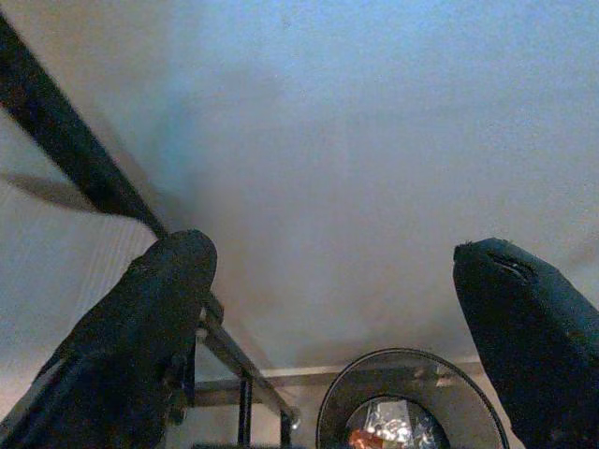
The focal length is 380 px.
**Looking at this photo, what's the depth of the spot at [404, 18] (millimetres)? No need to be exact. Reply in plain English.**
The distance from the camera to the spot at [404, 18] is 210 mm.

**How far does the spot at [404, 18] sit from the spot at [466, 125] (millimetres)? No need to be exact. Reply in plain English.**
The distance of the spot at [466, 125] from the spot at [404, 18] is about 103 mm.

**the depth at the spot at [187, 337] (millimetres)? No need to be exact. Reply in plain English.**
From the look of it, the spot at [187, 337] is 84 mm from the camera.

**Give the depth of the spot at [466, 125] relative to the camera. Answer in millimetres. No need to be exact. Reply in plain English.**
In this image, the depth of the spot at [466, 125] is roughly 280 mm.

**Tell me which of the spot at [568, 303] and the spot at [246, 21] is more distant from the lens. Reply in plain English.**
Checking the spot at [568, 303] against the spot at [246, 21], the farther from the camera turns out to be the spot at [246, 21].

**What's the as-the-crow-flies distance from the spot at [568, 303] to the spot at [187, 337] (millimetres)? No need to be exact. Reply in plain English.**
The spot at [568, 303] and the spot at [187, 337] are 75 mm apart.

